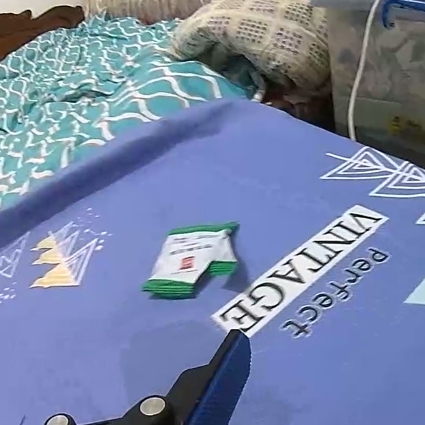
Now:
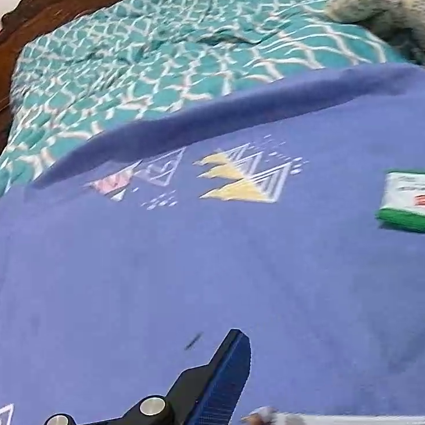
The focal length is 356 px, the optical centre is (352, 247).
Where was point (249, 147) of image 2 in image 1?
[72, 226]
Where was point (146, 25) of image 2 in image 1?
[22, 86]
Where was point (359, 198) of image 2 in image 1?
[139, 270]
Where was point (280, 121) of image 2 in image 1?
[103, 189]
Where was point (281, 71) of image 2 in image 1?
[113, 131]
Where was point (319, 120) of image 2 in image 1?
[132, 182]
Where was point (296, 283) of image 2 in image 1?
[82, 365]
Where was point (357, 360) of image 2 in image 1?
out of view
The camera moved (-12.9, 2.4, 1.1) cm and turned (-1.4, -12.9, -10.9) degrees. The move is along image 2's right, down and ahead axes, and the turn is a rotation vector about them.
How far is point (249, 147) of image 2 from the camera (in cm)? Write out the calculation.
Match in image 1: (72, 226)
Lens distortion: too large to triangulate
Depth ≈ 38.9 cm
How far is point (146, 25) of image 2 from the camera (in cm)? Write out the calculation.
Match in image 1: (22, 86)
Lens distortion: too large to triangulate
Depth ≈ 123.0 cm
